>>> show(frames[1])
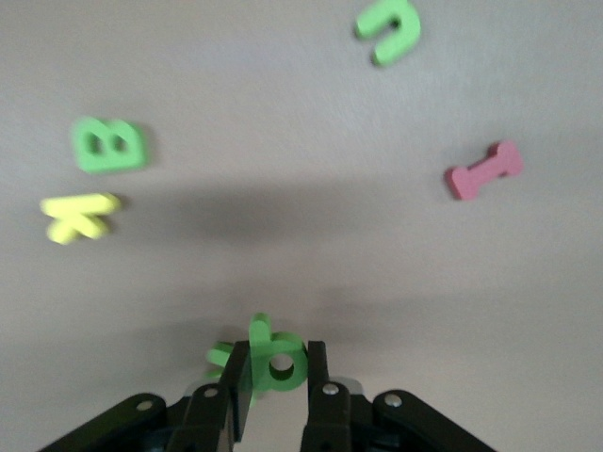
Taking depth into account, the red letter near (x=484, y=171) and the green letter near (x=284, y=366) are 13.1 cm apart.
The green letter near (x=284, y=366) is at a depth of 17.2 cm.
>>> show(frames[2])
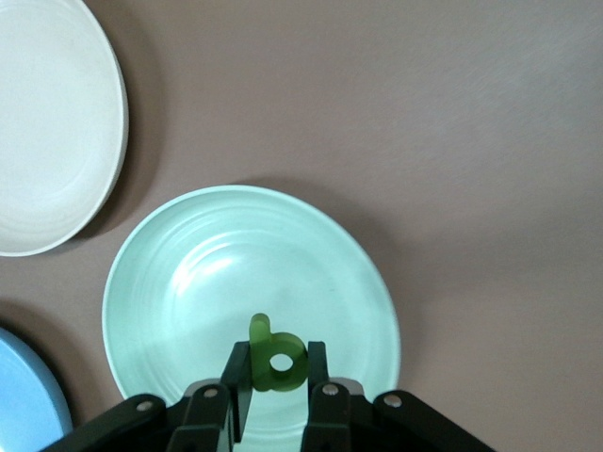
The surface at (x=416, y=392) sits 24.1 cm from the camera.
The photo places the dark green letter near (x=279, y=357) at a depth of 16.4 cm.
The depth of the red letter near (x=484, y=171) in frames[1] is 16.9 cm.
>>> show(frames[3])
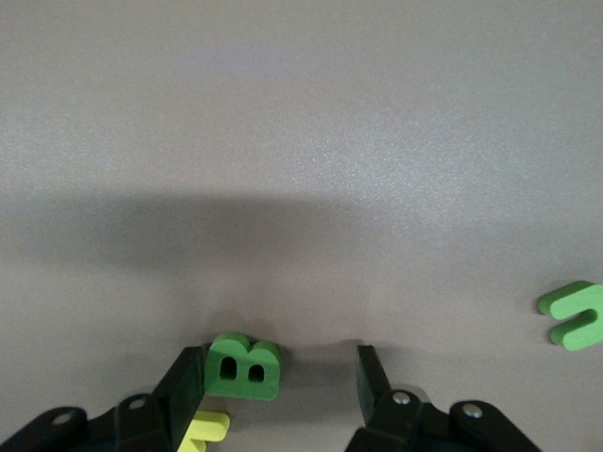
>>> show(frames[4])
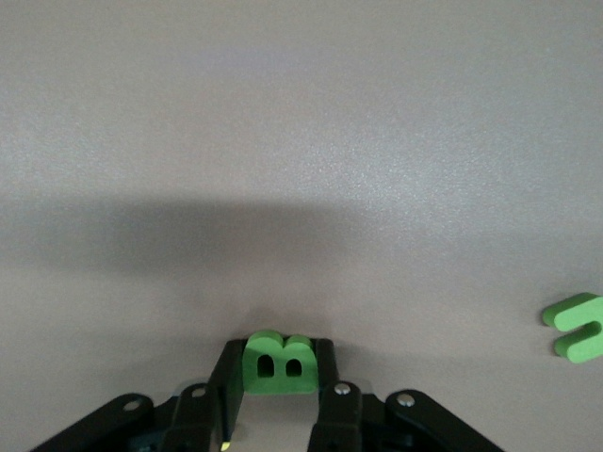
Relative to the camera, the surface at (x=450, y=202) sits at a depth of 15.1 cm.
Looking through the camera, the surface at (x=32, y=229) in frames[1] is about 19.0 cm away.
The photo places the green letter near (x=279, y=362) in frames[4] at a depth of 14.5 cm.
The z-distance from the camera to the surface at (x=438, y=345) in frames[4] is 15.5 cm.
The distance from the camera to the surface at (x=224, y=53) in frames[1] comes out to 16.9 cm.
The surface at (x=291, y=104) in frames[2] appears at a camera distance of 23.2 cm.
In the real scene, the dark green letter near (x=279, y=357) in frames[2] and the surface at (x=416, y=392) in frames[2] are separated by 12.6 cm, point to point.
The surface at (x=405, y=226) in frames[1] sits 18.3 cm from the camera.
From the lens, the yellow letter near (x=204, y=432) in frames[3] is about 15.2 cm away.
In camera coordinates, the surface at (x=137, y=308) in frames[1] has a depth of 19.8 cm.
